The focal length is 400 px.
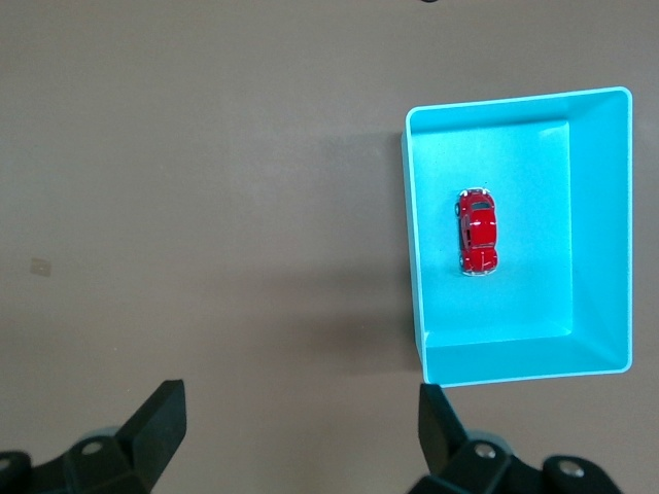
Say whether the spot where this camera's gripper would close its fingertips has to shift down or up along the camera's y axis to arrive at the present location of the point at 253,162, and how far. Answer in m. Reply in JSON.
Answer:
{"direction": "up", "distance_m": 0.176}

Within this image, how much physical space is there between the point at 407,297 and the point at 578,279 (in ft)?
0.76

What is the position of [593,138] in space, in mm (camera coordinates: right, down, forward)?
(317, -134, 479)

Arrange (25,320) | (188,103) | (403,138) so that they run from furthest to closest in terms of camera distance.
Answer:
(25,320) → (188,103) → (403,138)

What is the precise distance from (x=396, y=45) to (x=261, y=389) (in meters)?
0.51

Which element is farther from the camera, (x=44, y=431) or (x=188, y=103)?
(x=44, y=431)

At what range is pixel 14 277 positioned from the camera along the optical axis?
1.838ft

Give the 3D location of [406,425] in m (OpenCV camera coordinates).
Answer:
(0.107, 0.256, 0.574)

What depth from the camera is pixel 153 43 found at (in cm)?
52.0

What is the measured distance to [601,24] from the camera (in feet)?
1.66

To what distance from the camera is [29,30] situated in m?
0.52

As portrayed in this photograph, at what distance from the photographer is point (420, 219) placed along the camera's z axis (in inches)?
21.29

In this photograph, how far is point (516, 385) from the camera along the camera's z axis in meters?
0.56

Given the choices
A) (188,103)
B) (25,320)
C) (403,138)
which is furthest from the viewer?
(25,320)

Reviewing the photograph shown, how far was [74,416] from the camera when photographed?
583mm

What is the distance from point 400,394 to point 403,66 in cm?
45.0

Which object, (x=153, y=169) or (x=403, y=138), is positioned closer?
(x=403, y=138)

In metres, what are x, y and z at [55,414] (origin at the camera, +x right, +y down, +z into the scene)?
(-0.410, 0.245, 0.584)

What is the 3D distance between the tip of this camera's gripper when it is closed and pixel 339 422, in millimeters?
455

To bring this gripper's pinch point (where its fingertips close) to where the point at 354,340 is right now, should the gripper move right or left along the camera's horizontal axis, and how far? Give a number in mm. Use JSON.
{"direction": "right", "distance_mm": 43}

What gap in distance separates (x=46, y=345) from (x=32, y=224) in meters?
0.17

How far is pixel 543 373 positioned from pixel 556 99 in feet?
1.02

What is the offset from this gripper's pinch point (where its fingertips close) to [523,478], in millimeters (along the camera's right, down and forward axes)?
(60, -1, -63)

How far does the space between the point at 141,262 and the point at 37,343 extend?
0.20m

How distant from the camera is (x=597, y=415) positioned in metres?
0.56

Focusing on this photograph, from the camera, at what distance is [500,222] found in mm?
539

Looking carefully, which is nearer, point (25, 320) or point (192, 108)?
point (192, 108)
